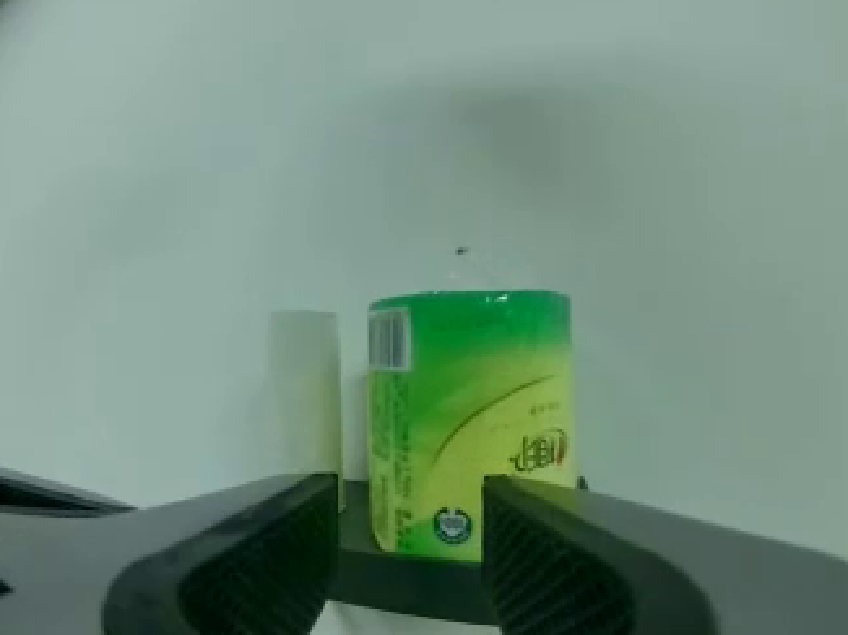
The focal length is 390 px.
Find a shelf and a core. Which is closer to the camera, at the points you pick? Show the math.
Shelf: pixel (409, 579), depth ≈ 11.8 cm
Core: pixel (300, 391), depth ≈ 17.1 cm
Compare the depths: 11.8 < 17.1
Closer to the camera: shelf
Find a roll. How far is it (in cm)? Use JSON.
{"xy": [466, 417], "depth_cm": 12.3}
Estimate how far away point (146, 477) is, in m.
0.267
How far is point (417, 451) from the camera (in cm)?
12.9
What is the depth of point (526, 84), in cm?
23.0
